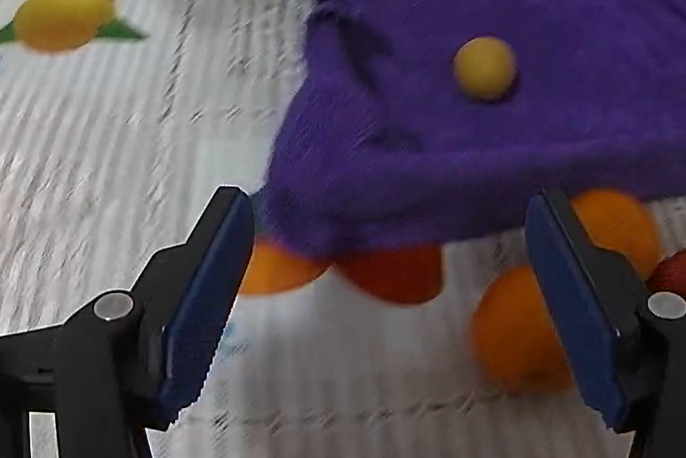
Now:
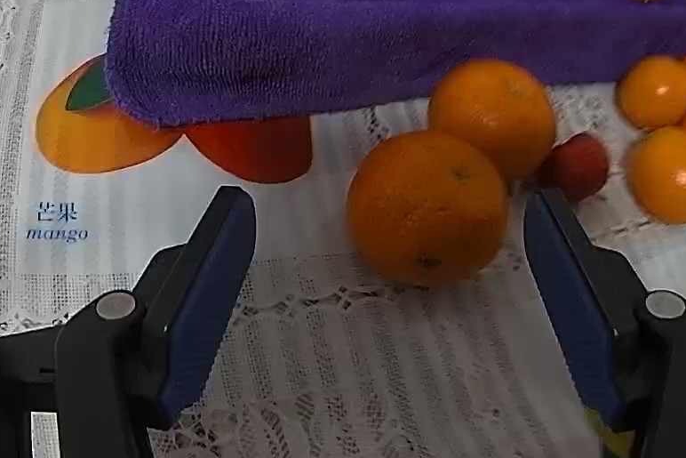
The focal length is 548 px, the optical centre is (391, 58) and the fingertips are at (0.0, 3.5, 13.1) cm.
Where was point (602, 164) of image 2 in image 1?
out of view
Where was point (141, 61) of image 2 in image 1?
[294, 205]
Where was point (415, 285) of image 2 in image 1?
[527, 391]
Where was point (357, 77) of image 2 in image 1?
[485, 213]
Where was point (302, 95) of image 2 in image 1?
[436, 228]
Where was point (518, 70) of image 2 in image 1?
[628, 195]
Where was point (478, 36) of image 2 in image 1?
[591, 170]
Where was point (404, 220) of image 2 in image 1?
[518, 333]
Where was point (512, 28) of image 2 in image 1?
[621, 160]
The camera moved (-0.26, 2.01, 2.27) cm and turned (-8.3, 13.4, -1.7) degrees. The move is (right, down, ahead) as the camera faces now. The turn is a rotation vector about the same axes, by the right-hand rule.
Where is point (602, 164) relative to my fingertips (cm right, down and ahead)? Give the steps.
In image 1: out of view, so can't triangulate
Depth by eye ≈ 16.8 cm
Right of the camera ≈ 6.9 cm
Down from the camera ≈ 3.5 cm
Offset = (right, down, depth) − fingertips = (6.9, 3.5, 16.8) − (0.0, 3.5, 13.1) = (6.9, 0.0, 3.7) cm
Between the fingers? no
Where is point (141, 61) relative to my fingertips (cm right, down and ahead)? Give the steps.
In image 1: (294, 205)
Lens distortion: too large to triangulate
Depth by eye ≈ 13.4 cm
Right of the camera ≈ -6.6 cm
Down from the camera ≈ 0.1 cm
Offset = (right, down, depth) − fingertips = (-6.6, 0.1, 13.4) − (0.0, 3.5, 13.1) = (-6.6, -3.4, 0.3) cm
Between the fingers? no
